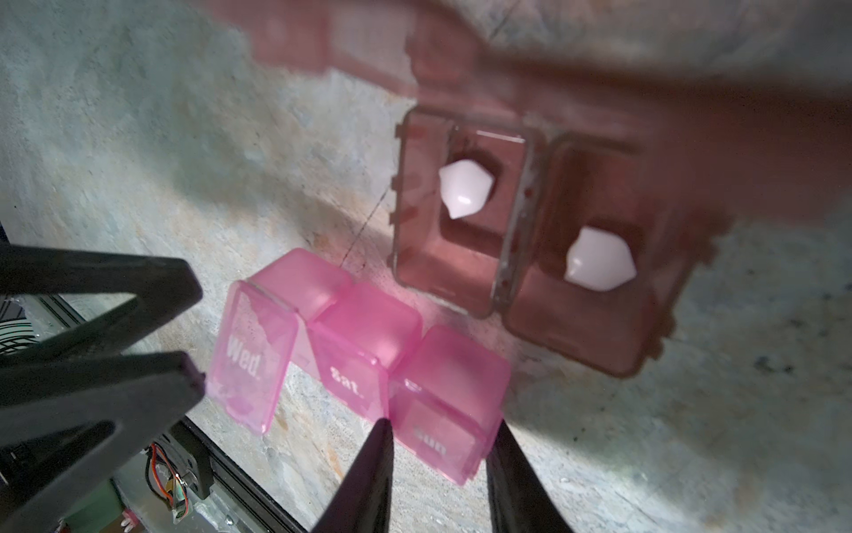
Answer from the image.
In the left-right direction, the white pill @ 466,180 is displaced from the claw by 0.8 centimeters right.
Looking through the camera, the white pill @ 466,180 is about 7.5 centimeters away.
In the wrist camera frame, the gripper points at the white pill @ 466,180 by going up.
